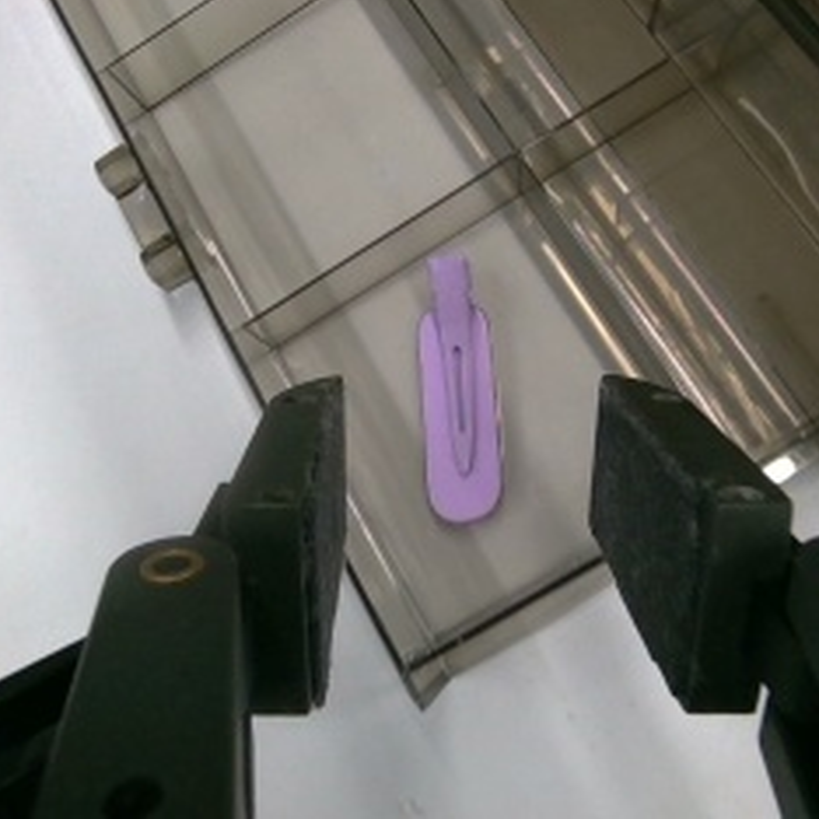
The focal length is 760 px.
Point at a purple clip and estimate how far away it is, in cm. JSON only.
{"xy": [460, 407], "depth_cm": 15.4}
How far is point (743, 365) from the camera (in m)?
0.150
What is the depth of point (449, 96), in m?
0.172
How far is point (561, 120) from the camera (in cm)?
16.6
